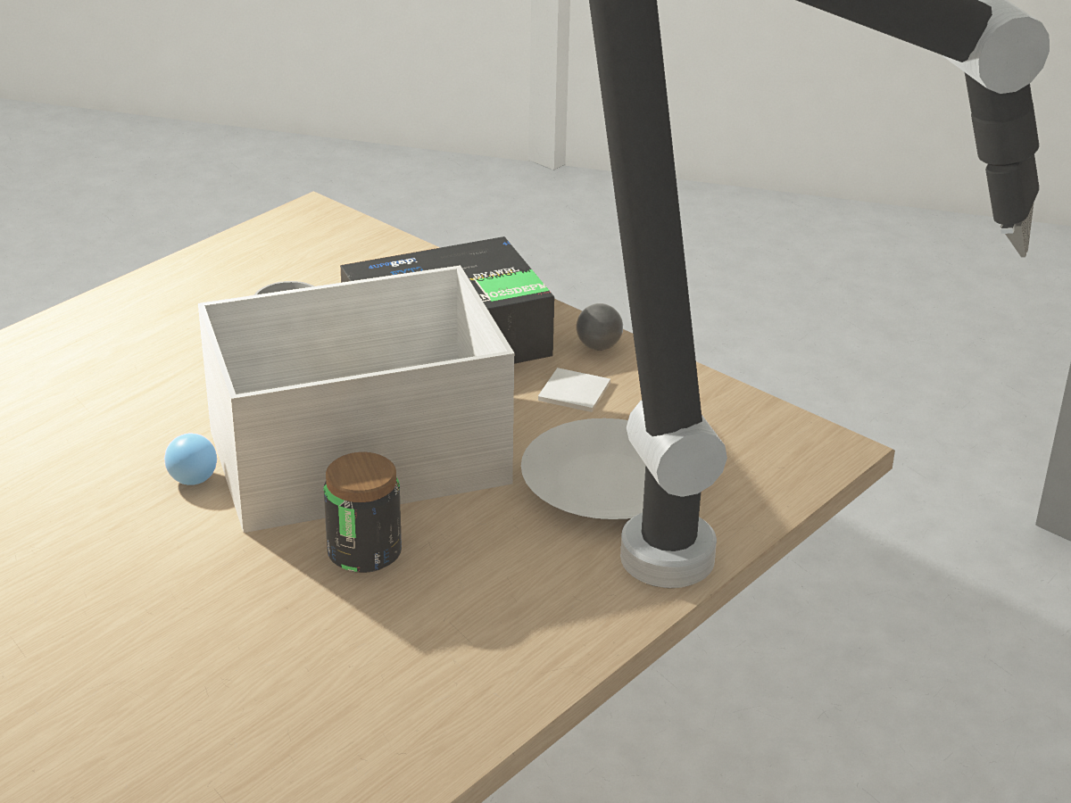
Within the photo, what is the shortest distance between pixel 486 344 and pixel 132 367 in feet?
1.578

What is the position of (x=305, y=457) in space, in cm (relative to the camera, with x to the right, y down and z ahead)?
(-24.0, 5.8, 183.7)

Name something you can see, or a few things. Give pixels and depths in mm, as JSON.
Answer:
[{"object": "plate", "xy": [587, 469], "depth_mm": 1963}]

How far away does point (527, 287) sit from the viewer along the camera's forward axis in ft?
7.021

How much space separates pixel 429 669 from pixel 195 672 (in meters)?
0.223

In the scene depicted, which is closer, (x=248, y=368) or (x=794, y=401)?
(x=248, y=368)

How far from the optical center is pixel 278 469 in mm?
1834

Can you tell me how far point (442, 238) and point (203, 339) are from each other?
2.257 m

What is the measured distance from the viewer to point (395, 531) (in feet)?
5.906

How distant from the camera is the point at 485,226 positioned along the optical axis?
165.93 inches

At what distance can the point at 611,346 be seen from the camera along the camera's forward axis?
2.171 metres

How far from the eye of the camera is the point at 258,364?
198.6 cm

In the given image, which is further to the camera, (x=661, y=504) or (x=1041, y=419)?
(x=1041, y=419)

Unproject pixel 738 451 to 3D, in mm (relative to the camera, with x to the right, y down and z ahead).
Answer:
(232, 58, 2005)

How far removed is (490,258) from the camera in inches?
86.66

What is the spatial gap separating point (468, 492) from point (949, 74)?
2.595m

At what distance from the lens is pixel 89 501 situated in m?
1.903

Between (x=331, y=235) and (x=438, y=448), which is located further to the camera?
(x=331, y=235)
